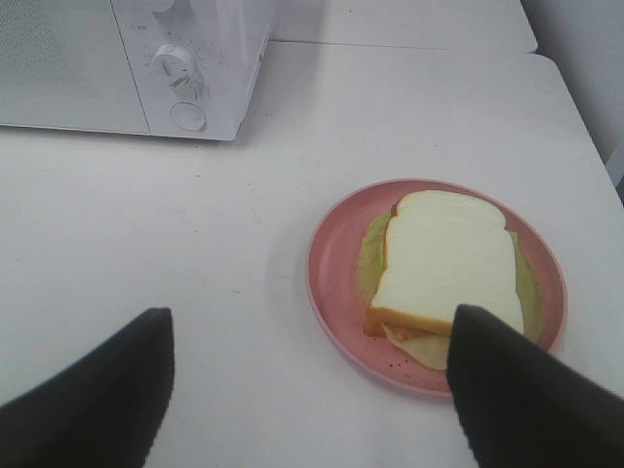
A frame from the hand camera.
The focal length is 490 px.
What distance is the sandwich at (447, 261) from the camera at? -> About 38.0 cm from the camera.
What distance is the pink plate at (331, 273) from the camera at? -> About 42.7 cm from the camera.
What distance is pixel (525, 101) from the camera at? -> About 61.4 cm from the camera.
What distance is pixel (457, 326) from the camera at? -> About 11.5 cm from the camera.
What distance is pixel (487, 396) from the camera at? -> About 10.1 cm from the camera.
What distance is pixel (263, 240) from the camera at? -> About 45.6 cm from the camera.
